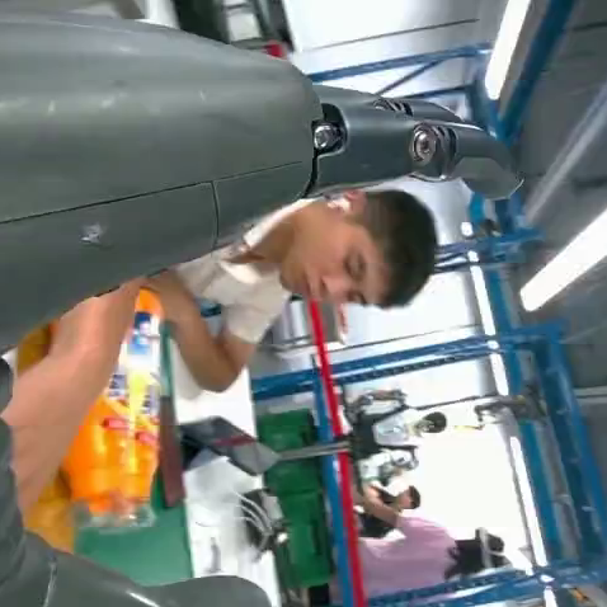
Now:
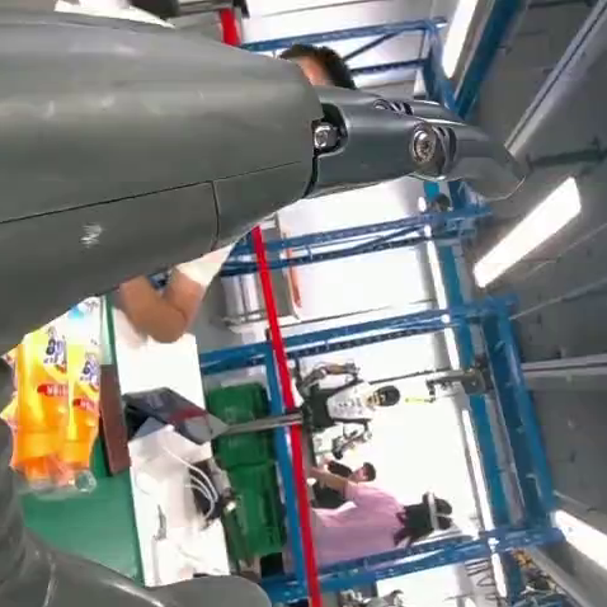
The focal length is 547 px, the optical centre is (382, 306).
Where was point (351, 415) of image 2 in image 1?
[397, 442]
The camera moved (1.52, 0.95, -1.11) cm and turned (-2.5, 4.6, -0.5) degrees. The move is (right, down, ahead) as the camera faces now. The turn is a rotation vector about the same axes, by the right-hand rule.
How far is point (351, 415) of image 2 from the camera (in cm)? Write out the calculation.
Match in image 1: (397, 442)
Lens distortion: small
With the camera's turn undone = (397, 442) rotated by (2.5, -4.6, 0.5) degrees = (352, 417)
Shift in y = 417 - 415 = 2 px, too small to triangulate
Estimated depth ~ 337.9 cm
